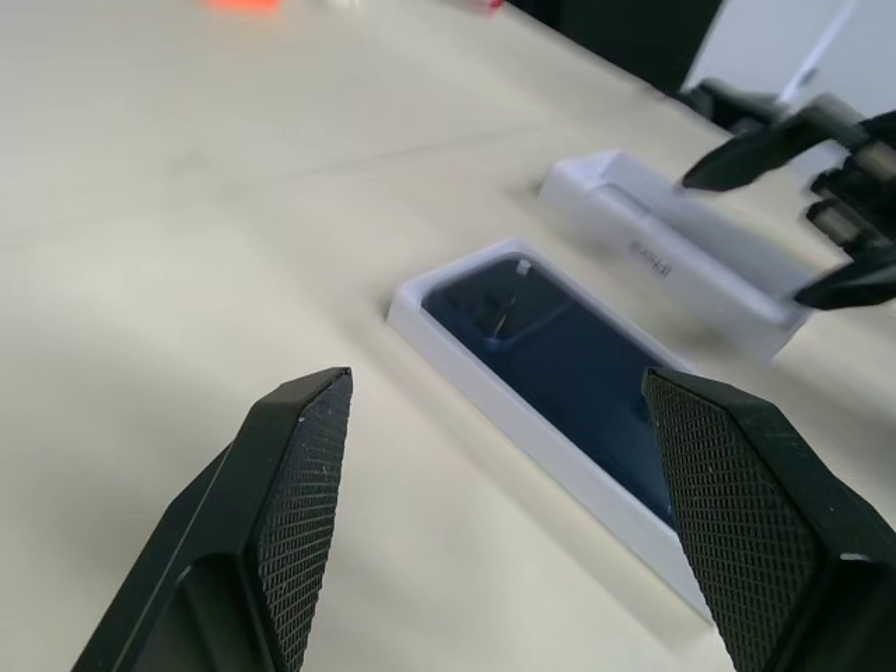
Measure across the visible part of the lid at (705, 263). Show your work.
Physical size ≈ 17.4 cm
Endpoints: (550, 170), (804, 323)
Size in the image = sqrt((804 - 550)^2 + (323 - 170)^2) = 297 px
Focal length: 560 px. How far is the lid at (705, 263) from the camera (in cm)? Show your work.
Depth = focal length * physical size / size in the image = 560 * 17.4 / 297 = 32.8 cm
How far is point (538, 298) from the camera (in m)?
0.250
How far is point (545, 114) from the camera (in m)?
0.478
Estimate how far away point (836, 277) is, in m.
0.247
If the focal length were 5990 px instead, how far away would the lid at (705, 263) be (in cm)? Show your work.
Depth = focal length * physical size / size in the image = 5990 * 17.4 / 297 = 350.9 cm
